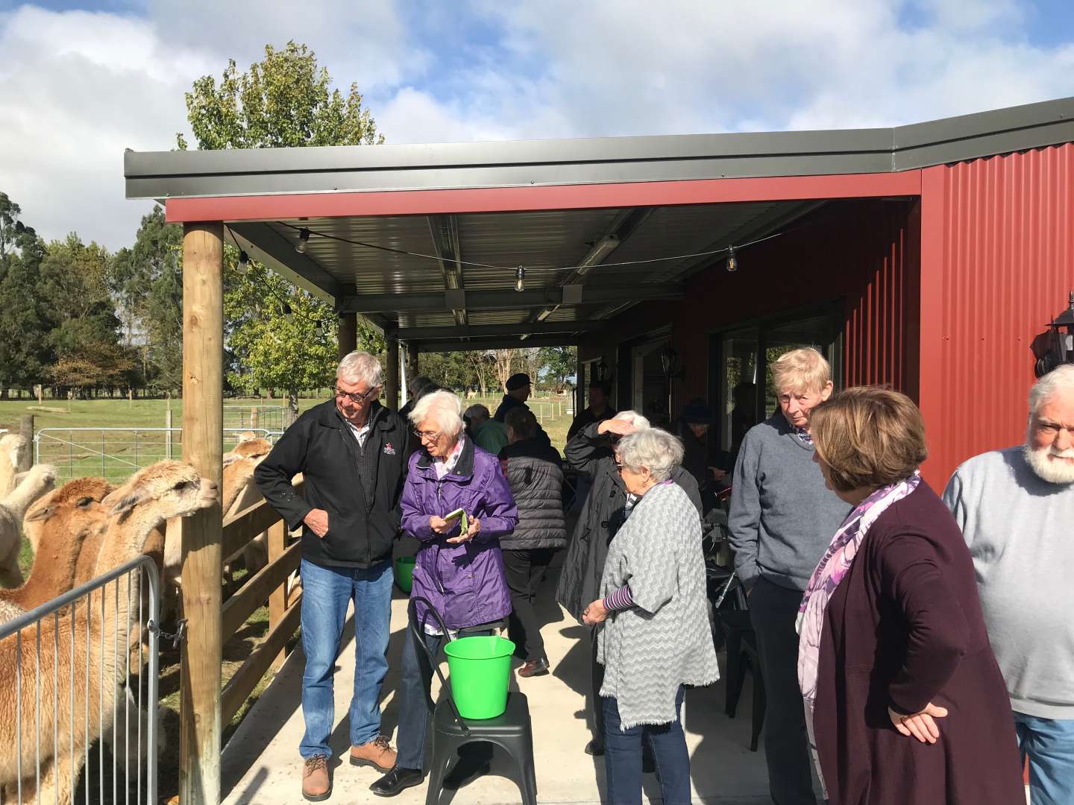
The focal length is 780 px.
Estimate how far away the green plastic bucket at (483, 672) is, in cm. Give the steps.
Endpoints: (478, 635), (478, 720)
Physical size ≈ 34.6 cm
Apparent size = 720 − 635 = 85 px
Depth = focal length × physical size / apparent size = 780 × 34.6 / 85 = 317.5 cm
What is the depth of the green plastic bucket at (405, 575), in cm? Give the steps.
Endpoints: (408, 556), (404, 593)
Physical size ≈ 31.0 cm
Apparent size = √((408 − 404)² + (593 − 556)²) = 37 px
Depth = focal length × physical size / apparent size = 780 × 31.0 / 37 = 653.5 cm
